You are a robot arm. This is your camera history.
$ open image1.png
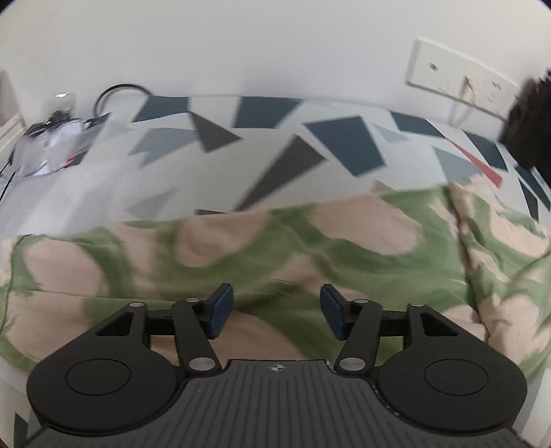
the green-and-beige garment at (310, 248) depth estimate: 8.6 inches.
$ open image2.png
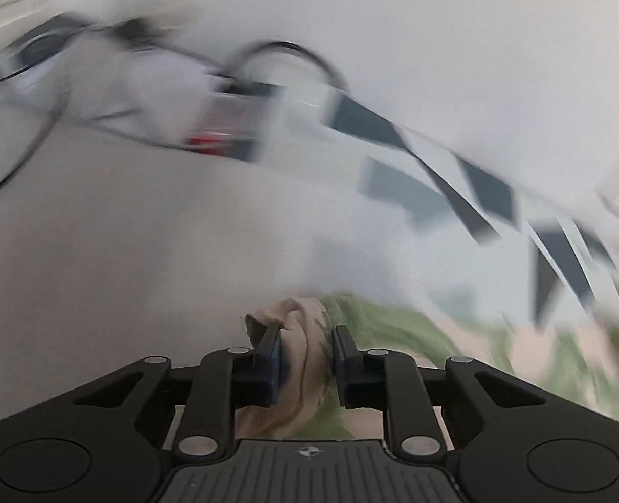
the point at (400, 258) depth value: 11.1 inches.
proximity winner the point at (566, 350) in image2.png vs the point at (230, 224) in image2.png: The point at (230, 224) in image2.png.
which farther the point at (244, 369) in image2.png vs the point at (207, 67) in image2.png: The point at (207, 67) in image2.png.
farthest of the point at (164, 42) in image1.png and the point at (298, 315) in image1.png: The point at (164, 42) in image1.png.
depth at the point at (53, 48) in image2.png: 11.7 inches.
